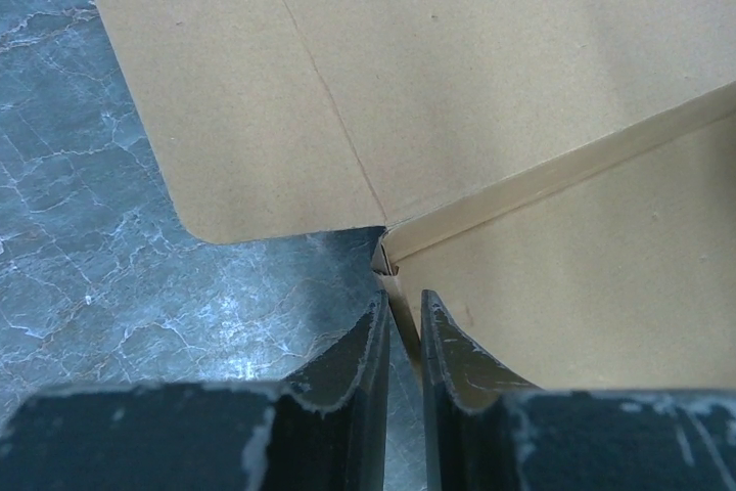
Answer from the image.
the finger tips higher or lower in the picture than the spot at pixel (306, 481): higher
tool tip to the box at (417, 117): 6.5 centimetres
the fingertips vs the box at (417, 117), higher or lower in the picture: lower
